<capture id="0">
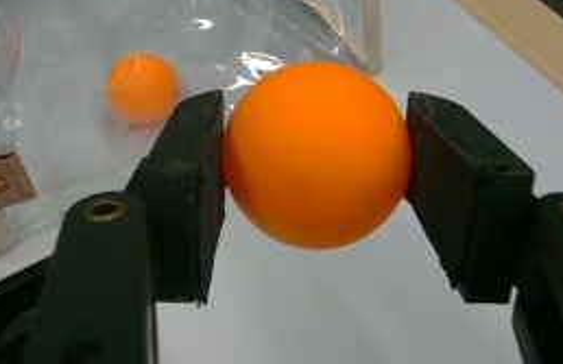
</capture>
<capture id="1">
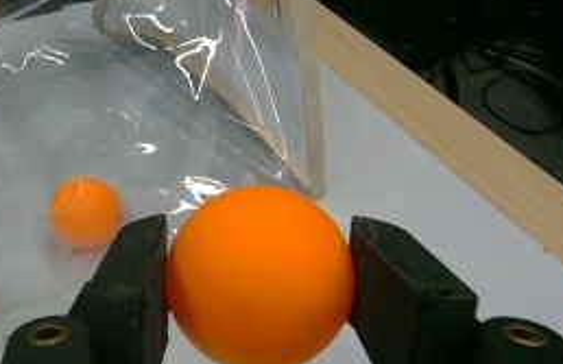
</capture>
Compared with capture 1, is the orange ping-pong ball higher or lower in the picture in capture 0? higher
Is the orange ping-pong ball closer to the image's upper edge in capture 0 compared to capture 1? yes
